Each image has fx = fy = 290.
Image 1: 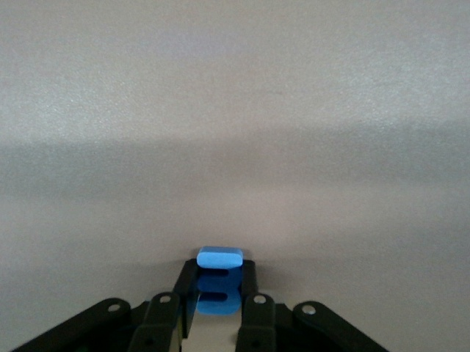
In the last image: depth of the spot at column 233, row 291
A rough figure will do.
15 cm

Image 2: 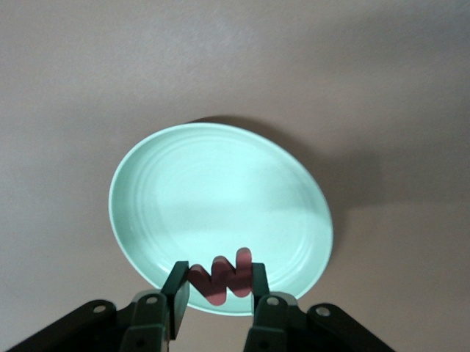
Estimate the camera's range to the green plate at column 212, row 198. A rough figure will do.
26 cm

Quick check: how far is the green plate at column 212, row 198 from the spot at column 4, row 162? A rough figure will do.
23 cm

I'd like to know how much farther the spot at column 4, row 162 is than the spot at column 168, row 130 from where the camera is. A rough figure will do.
8 cm

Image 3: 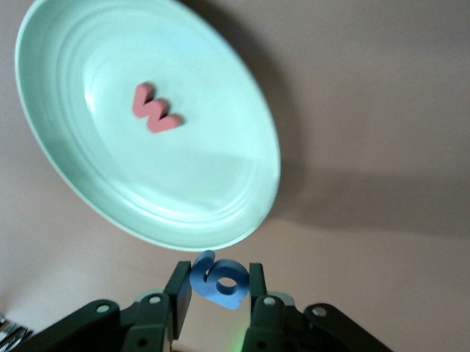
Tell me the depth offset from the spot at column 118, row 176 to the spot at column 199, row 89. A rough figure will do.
-8 cm

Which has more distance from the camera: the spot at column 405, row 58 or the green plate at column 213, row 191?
the green plate at column 213, row 191

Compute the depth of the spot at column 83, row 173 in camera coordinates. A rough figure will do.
25 cm

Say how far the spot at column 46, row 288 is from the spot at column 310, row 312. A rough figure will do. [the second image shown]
40 cm

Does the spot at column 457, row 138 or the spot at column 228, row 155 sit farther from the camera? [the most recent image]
the spot at column 228, row 155

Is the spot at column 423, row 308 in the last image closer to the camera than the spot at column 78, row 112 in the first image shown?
no

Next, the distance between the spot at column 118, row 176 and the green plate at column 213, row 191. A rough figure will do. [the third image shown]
9 cm

